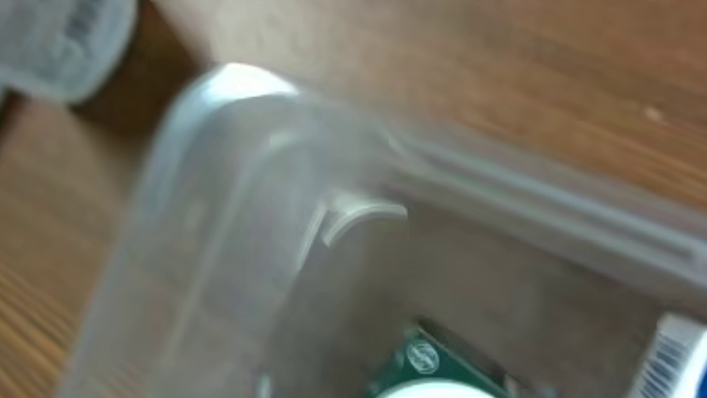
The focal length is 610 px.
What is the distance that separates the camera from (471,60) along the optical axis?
0.716 feet

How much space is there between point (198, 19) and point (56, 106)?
78mm

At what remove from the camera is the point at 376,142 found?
8.78 inches

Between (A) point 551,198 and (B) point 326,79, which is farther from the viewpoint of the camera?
(B) point 326,79

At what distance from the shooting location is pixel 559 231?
0.676 ft

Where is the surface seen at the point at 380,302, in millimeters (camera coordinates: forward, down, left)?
(217, 37, -9)

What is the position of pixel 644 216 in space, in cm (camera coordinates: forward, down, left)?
(20.2, 0.6, -8.9)

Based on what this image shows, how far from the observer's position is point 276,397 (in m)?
0.225

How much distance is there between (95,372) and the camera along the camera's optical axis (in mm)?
230

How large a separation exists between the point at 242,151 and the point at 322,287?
0.203 feet

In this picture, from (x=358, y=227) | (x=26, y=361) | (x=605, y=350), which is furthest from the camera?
(x=26, y=361)

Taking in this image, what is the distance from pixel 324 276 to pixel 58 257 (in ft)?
0.401

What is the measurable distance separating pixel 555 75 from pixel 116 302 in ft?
0.608

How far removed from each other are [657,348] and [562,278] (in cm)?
3.3

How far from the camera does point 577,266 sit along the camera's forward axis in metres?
0.205

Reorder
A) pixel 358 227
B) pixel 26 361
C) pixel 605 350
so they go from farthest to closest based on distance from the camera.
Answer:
pixel 26 361 → pixel 358 227 → pixel 605 350

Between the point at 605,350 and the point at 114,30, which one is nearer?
the point at 605,350

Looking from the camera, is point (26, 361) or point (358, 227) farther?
point (26, 361)

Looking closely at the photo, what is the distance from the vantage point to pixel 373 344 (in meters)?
0.216

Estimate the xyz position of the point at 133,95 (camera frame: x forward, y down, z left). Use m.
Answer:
(0.249, -0.044, 0.094)

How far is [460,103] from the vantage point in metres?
0.218

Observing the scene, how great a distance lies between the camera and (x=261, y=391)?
0.747ft

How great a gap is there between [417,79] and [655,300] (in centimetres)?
10.4
